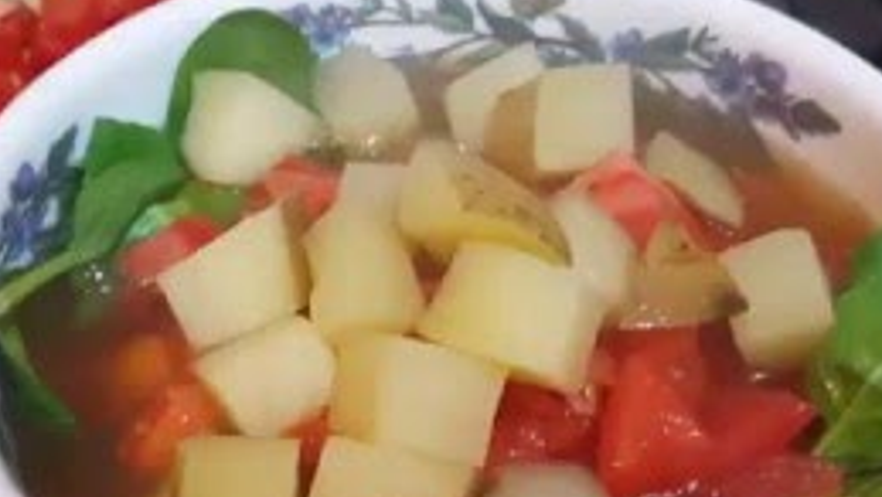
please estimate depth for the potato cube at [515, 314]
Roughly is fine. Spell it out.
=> Twenty-four inches
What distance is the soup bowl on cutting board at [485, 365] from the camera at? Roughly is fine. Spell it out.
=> Twenty-four inches
